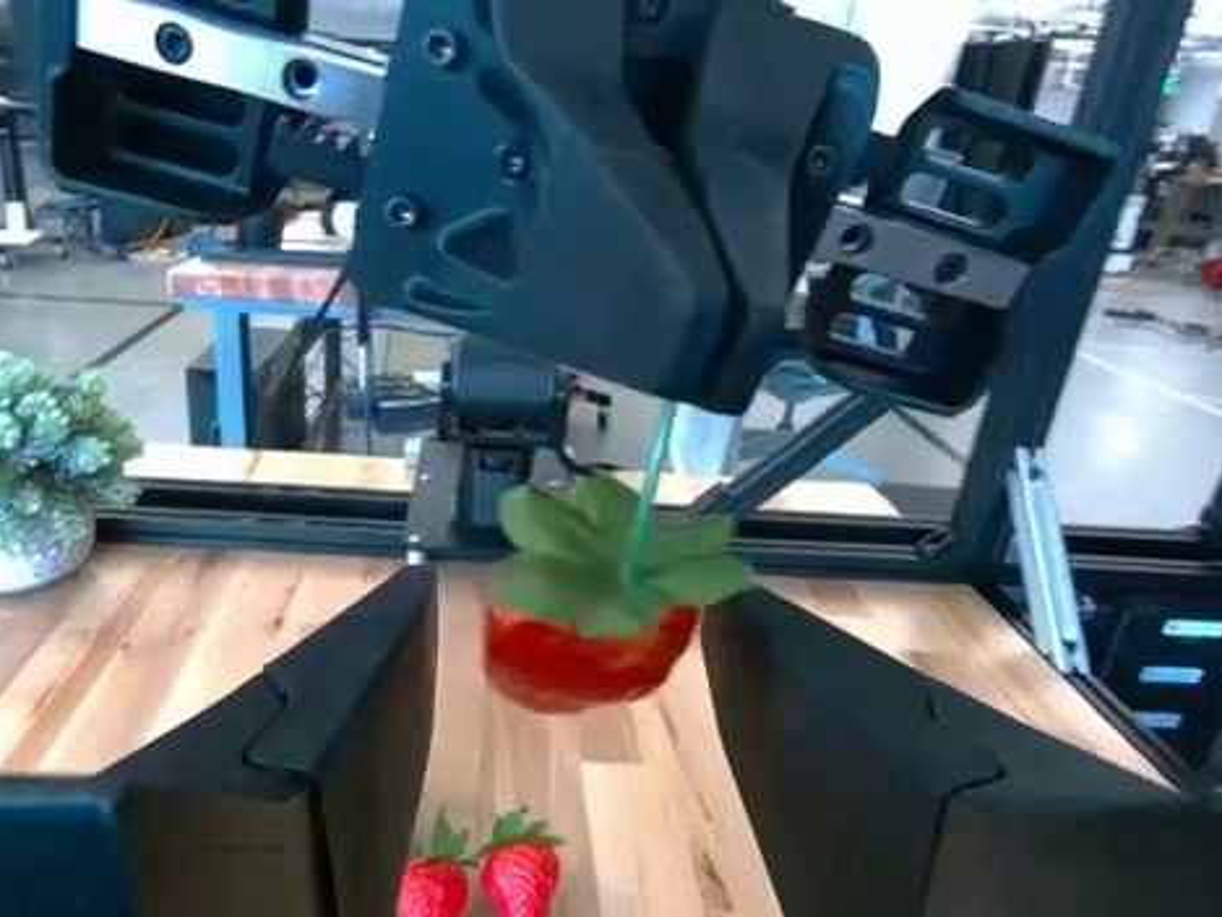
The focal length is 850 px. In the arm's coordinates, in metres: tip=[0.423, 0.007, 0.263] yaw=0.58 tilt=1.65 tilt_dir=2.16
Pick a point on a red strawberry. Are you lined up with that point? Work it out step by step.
Red strawberry: pixel (587, 649)
Going straight down, the gripper lands at: (575, 622)
Gap right in the image ≈ 0.002 m
Gap up in the image ≈ -0.001 m
Image right, in the arm's axes = (cos(yaw), sin(yaw)) = (cos(0.58), sin(0.58)) = (0.836, 0.548)
Image up, in the arm's axes = (-sin(yaw), cos(yaw)) = (-0.548, 0.836)
Move = gap right × image right + gap up × image up = 0.002 × (0.836, 0.548) + (-0.001) × (-0.548, 0.836) = (0.002, 0.000) m
New position = tip + move = (0.423, 0.007) + (0.002, 0.000) = (0.425, 0.007) m
Distance to move = √(0.002² + 0.000²) = 0.002 m
Lined up (within 0.02 m)? 0.002 < 0.02, so yes
